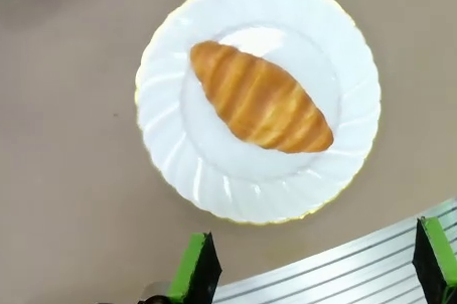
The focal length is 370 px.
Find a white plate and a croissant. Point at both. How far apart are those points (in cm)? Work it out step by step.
White plate: at (277, 19), depth ≈ 32.1 cm
Croissant: at (263, 105), depth ≈ 29.1 cm
Difference across the image ≈ 8.0 cm
Depth difference = 32.1 - 29.1 = 3.0 cm
Distance = sqrt(difference across the image^2 + depth difference^2) = sqrt(8.0^2 + 3.0^2) = 8.5 cm
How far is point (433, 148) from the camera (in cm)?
37.9
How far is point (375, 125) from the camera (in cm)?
34.5
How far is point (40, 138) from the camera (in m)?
0.293
